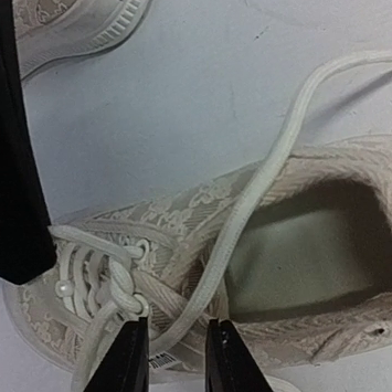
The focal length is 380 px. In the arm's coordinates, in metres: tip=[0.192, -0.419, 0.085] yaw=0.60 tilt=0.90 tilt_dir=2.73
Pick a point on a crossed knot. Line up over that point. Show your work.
Crossed knot: at (127, 287)
Going straight down, the gripper lands at: (199, 327)
Error right in the image ≈ -0.025 m
Error up in the image ≈ 0.011 m
Image right, in the arm's axes = (cos(yaw), sin(yaw)) = (cos(0.60), sin(0.60)) = (0.825, 0.565)
Image up, in the arm's axes = (-sin(yaw), cos(yaw)) = (-0.565, 0.825)
Move = error right × image right + error up × image up = -0.025 × (0.825, 0.565) + 0.011 × (-0.565, 0.825) = (-0.027, -0.005) m
New position = tip + move = (0.192, -0.419) + (-0.027, -0.005) = (0.165, -0.424) m
Distance to move = √((-0.027)² + (-0.005)²) = 0.027 m
Lined up already (within 0.02 m)? 0.027 ≥ 0.02, so no
